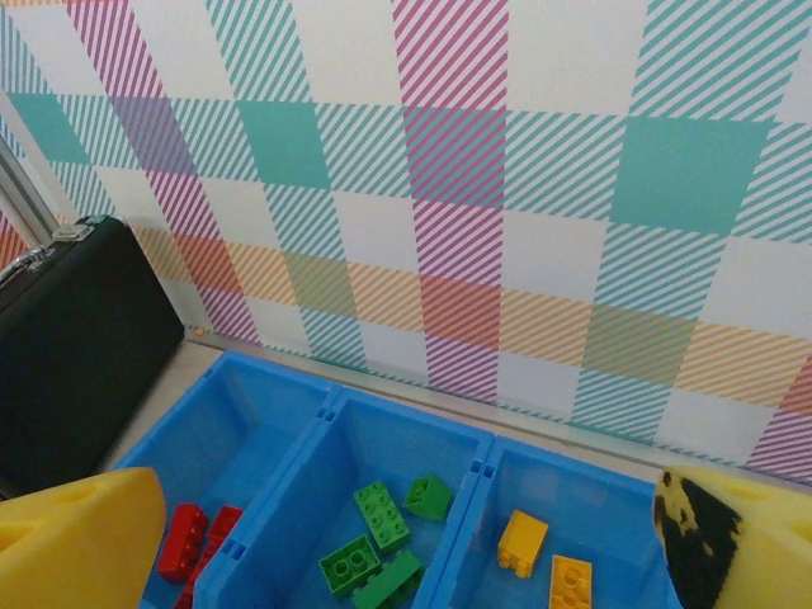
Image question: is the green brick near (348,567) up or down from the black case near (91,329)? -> down
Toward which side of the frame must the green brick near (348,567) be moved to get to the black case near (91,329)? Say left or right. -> left
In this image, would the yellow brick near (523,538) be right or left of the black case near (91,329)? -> right
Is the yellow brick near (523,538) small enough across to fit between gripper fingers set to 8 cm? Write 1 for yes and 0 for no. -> 1
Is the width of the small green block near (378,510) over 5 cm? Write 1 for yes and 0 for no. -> 0
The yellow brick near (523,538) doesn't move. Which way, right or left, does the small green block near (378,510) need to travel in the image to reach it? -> right
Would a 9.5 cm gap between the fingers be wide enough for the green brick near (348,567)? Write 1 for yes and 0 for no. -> 1
